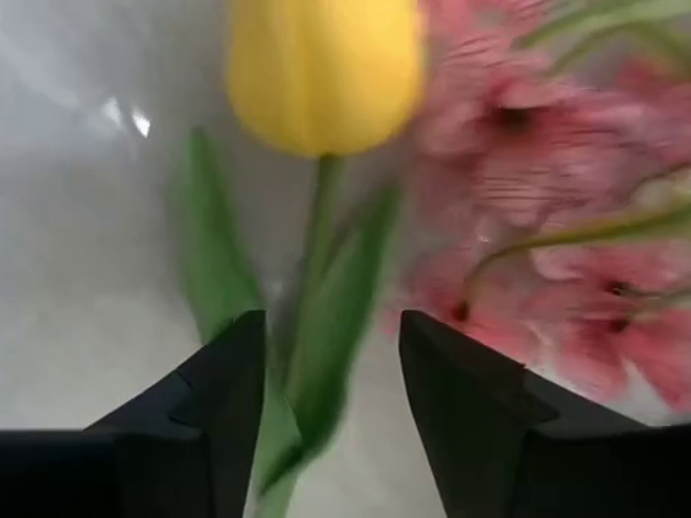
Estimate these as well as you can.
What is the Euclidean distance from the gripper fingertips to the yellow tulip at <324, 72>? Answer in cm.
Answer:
5.8
